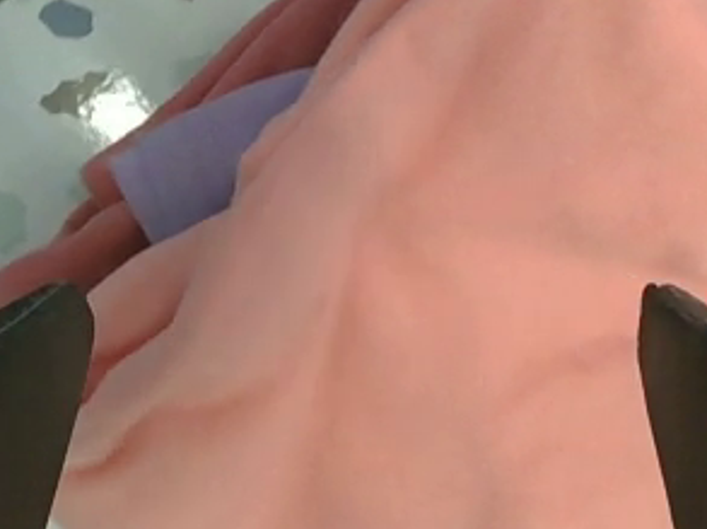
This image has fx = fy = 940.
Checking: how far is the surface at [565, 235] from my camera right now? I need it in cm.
I'd estimate 24.8 cm.
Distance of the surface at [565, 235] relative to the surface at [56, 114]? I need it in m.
Best guess: 0.159 m.
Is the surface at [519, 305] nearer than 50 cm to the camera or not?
Yes
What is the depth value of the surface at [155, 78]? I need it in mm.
Its depth is about 297 mm.
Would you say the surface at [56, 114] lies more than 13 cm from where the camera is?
Yes
